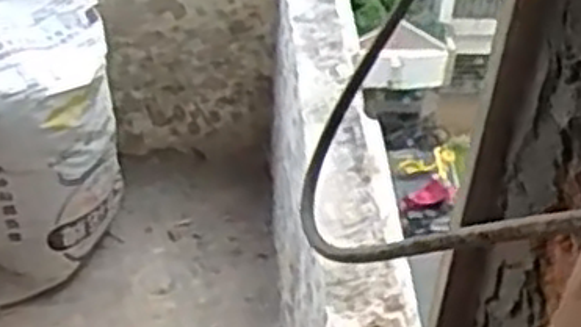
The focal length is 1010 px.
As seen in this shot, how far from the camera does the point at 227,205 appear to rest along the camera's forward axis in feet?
6.93

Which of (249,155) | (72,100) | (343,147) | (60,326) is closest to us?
(343,147)

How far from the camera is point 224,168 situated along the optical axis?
2158 millimetres

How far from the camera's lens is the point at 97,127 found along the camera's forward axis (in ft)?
6.03

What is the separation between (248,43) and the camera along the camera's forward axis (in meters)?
2.04

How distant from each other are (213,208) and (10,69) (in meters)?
0.58

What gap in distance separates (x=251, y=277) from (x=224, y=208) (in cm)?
17.0

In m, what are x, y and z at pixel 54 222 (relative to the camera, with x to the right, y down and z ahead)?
(-0.422, 0.105, 1.835)

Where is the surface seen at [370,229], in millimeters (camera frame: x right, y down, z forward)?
(111, 91, 1404)

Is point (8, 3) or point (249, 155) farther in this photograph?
point (249, 155)

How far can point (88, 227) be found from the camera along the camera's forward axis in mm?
1916

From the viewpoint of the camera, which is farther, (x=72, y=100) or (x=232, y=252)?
(x=232, y=252)

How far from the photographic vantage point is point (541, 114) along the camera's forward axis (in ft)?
1.80

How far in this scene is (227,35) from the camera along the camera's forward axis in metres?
2.02

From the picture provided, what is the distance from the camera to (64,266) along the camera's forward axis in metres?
1.91

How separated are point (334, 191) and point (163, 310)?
60.6 centimetres

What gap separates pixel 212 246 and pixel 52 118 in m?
0.50

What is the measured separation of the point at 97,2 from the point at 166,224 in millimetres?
497

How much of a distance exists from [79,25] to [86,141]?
20.7cm

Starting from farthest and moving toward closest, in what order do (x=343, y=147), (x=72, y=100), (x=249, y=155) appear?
(x=249, y=155), (x=72, y=100), (x=343, y=147)

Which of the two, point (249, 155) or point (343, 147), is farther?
point (249, 155)

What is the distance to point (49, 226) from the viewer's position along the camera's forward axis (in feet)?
6.04

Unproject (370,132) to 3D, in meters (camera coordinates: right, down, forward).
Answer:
(0.127, -0.050, 1.594)
